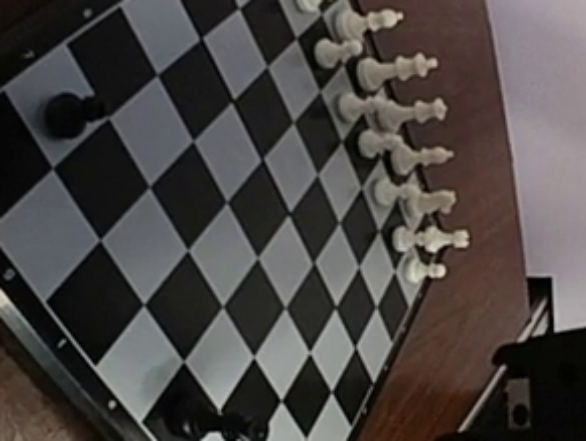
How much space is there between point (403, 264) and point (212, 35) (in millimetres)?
204

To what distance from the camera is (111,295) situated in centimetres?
23.7

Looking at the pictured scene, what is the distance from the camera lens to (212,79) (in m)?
0.285

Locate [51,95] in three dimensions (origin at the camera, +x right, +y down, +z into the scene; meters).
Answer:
(-0.082, -0.043, 0.218)

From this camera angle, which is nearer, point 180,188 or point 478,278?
point 180,188

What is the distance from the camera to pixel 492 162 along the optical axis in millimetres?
618

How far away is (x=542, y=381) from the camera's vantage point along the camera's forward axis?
159 millimetres

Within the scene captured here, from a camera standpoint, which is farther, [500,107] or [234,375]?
[500,107]

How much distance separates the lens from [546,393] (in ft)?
0.513

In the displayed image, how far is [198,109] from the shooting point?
278mm

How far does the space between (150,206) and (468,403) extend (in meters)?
0.395

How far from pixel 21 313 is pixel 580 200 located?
635 millimetres

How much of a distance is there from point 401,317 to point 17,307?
0.875 feet

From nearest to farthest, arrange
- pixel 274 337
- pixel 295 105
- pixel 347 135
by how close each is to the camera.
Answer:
1. pixel 274 337
2. pixel 295 105
3. pixel 347 135

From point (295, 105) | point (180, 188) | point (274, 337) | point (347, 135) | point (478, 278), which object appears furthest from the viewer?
point (478, 278)

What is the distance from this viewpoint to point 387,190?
0.393m

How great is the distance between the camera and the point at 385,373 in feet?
1.318

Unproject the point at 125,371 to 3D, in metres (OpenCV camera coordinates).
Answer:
(-0.061, 0.055, 0.239)

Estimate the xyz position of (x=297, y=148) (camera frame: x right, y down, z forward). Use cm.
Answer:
(0.2, -3.6, 33.4)

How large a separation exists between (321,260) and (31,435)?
17.4 cm

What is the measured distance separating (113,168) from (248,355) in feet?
0.353

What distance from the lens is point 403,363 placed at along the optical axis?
45.5 cm

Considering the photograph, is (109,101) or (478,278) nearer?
(109,101)
